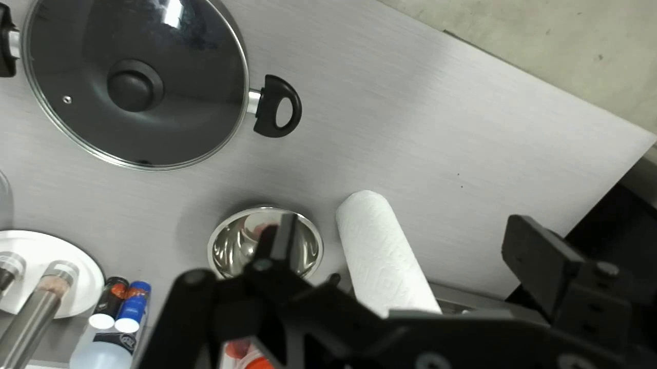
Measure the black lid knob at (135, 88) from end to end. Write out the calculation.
Actual size: about 6.0 cm
Endpoints: (135, 60), (135, 112)
Apparent size = 112 - 60 = 52 px
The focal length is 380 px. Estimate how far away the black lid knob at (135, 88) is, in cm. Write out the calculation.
Depth = focal length * actual size / apparent size = 380 * 6.0 / 52 = 43.8 cm
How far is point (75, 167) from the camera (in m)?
0.56
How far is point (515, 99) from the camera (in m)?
0.54
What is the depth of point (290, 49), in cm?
48.0
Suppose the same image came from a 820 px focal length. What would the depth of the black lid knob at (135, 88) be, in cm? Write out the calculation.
Depth = focal length * actual size / apparent size = 820 * 6.0 / 52 = 94.6 cm
